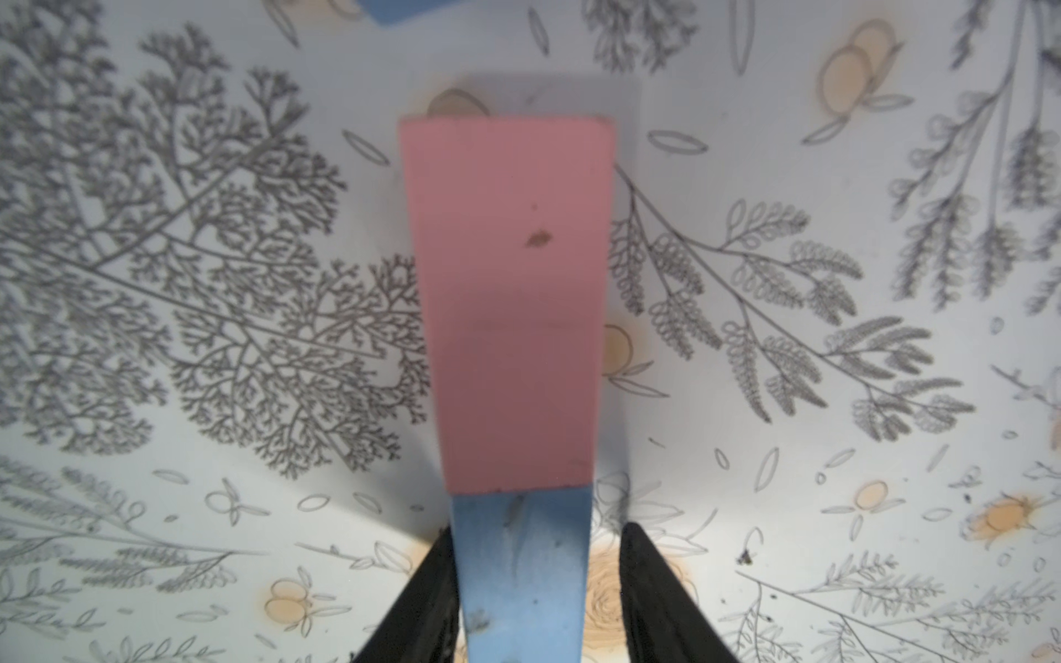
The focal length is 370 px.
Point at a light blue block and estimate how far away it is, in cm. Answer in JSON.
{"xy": [521, 535], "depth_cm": 7.5}
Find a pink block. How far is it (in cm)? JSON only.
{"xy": [506, 180], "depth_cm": 5.1}
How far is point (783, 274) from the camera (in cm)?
7.6
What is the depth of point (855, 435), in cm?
9.4
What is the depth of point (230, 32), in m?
0.06
